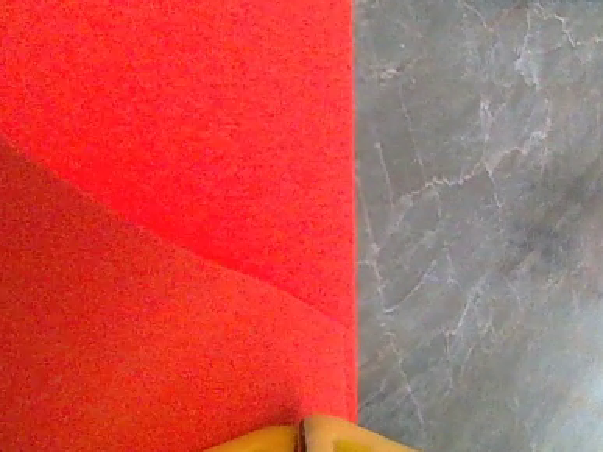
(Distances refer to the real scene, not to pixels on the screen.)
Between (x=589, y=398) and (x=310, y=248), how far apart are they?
0.199 meters

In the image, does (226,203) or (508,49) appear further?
(508,49)

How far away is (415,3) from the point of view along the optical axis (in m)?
0.104

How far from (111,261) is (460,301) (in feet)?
0.315

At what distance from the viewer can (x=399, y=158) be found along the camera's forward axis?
10.9 centimetres

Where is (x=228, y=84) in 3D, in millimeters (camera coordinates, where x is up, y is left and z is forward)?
(16, 8, 69)

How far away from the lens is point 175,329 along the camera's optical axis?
0.223 feet

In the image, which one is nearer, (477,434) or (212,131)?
(212,131)

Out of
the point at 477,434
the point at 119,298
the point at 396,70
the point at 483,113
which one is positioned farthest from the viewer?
the point at 477,434

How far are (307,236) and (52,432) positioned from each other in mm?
41

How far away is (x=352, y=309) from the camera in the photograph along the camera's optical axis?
101 mm

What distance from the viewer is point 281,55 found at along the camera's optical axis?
0.074 meters

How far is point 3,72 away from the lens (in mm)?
52

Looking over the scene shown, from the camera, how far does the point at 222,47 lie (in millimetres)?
67

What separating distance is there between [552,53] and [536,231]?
4.6 cm

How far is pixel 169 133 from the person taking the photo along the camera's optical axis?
2.56 inches

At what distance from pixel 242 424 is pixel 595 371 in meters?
0.201

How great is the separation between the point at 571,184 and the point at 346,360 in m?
0.108

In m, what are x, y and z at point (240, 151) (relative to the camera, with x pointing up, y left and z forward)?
(0.009, 0.007, 0.072)

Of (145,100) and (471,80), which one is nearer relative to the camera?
(145,100)

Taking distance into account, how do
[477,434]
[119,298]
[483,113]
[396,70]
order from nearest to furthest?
[119,298]
[396,70]
[483,113]
[477,434]

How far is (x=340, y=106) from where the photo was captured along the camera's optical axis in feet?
0.274

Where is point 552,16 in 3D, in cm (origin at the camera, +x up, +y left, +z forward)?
(5.0, -6.0, 14.5)
